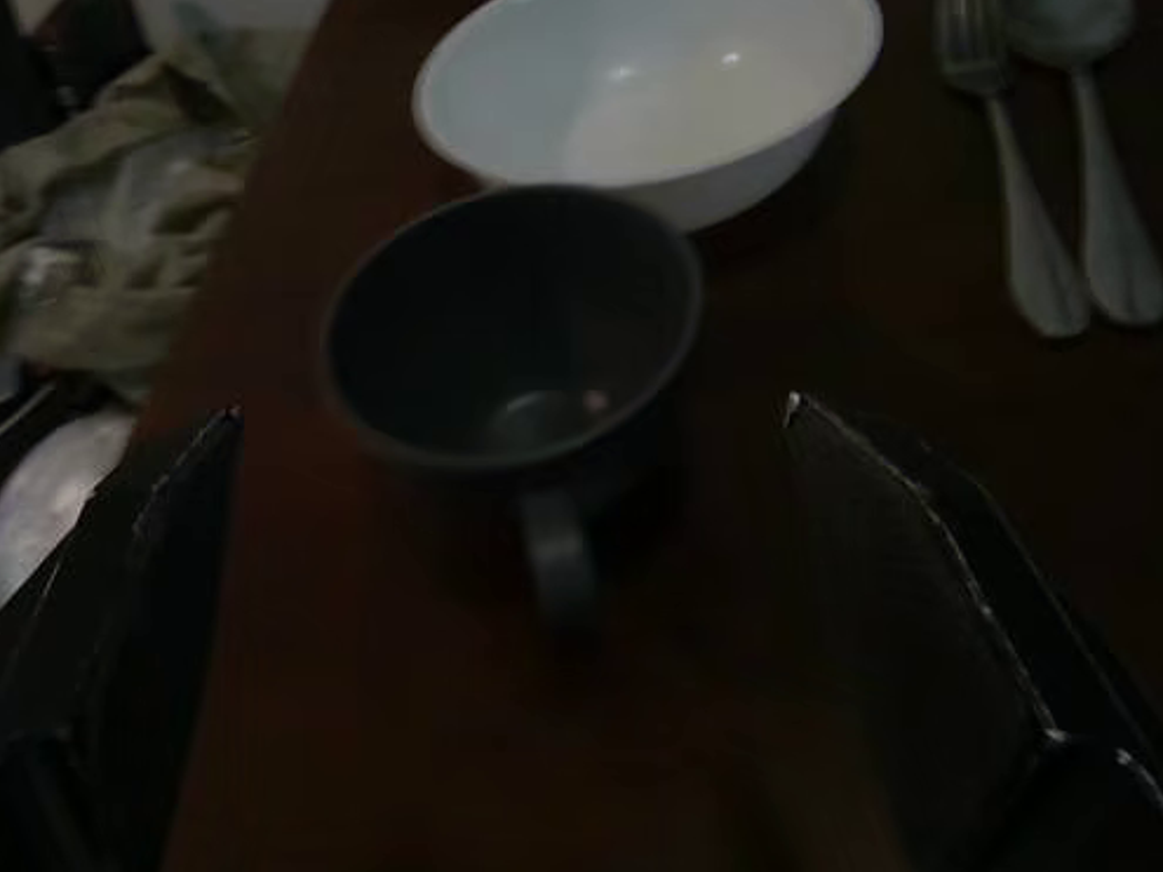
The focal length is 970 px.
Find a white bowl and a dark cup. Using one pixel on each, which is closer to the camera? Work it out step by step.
White bowl: pixel (670, 74), depth ≈ 39.7 cm
Dark cup: pixel (513, 337), depth ≈ 29.7 cm
Comparison: 29.7 < 39.7
Answer: dark cup
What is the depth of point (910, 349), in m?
0.286
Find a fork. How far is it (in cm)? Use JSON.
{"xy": [1046, 285], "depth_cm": 28.6}
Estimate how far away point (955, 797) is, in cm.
7.3
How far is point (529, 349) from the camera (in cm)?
29.7
